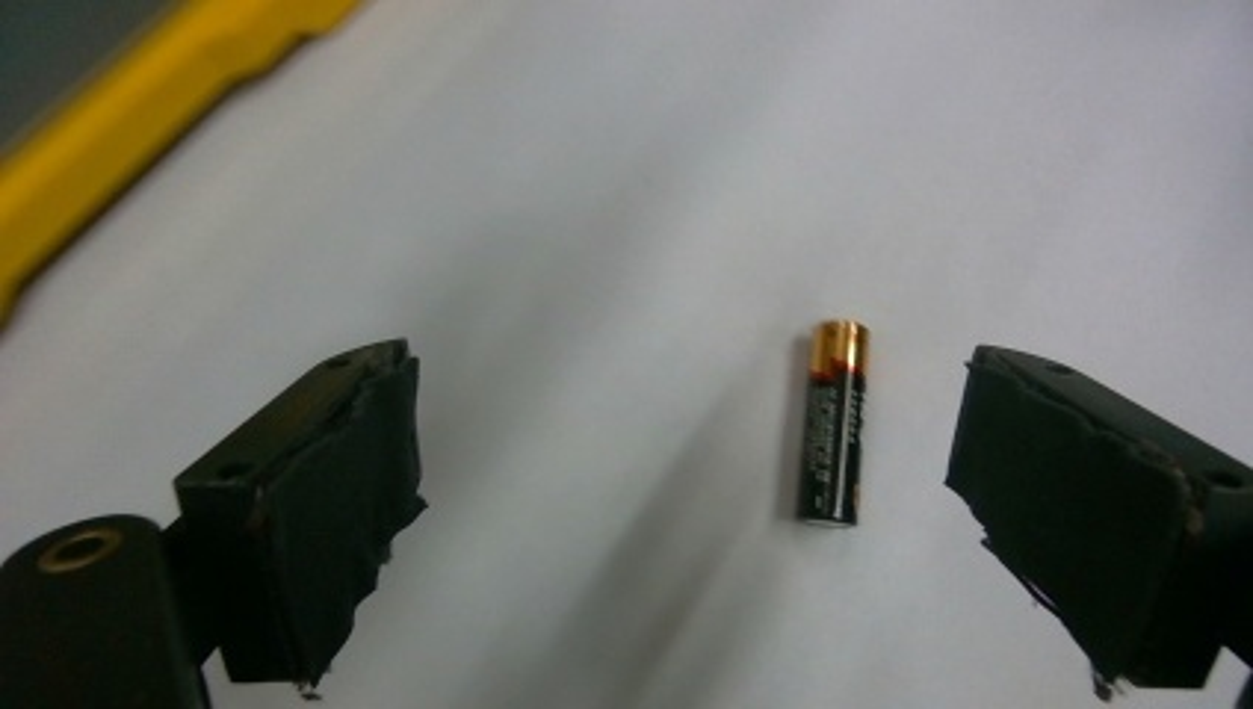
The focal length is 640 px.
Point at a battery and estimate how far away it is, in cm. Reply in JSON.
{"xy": [840, 335], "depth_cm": 15.6}
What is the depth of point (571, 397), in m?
0.16
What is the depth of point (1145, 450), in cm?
6.7
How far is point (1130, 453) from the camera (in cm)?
6.7
